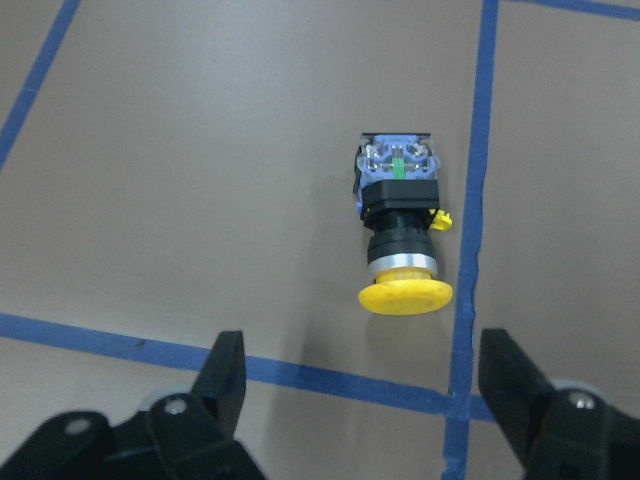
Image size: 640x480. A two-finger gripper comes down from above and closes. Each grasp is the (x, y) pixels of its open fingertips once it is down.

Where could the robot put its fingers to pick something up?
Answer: [[331, 228], [472, 229]]

